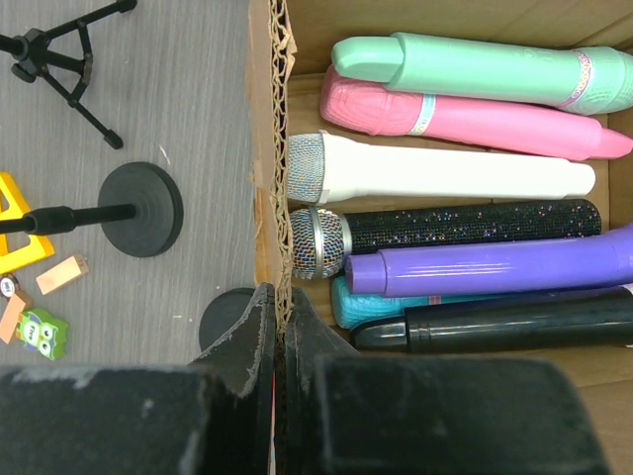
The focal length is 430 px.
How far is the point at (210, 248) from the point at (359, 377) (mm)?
451 mm
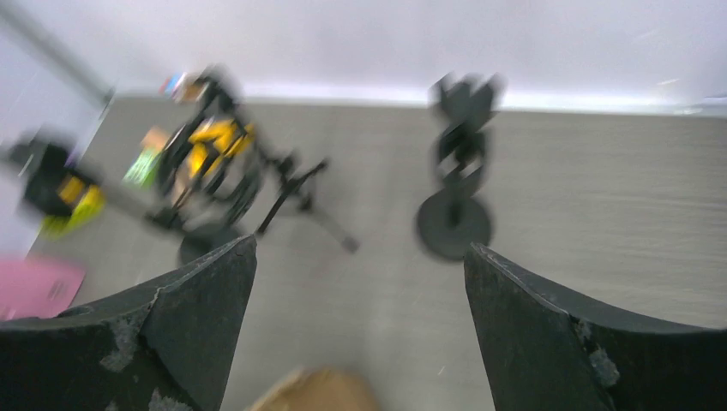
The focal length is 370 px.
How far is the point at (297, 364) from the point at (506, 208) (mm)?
360 mm
